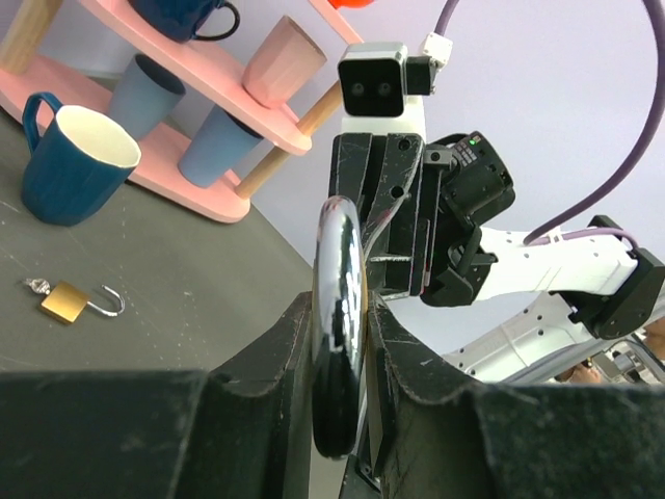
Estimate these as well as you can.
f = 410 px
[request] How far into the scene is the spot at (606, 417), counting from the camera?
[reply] 1.2 inches.
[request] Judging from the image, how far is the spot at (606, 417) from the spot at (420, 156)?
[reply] 8.8 inches.
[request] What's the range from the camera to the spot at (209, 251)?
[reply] 24.3 inches.
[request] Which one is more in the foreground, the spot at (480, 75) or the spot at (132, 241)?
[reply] The spot at (132, 241).
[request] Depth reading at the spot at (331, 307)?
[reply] 4.1 inches.
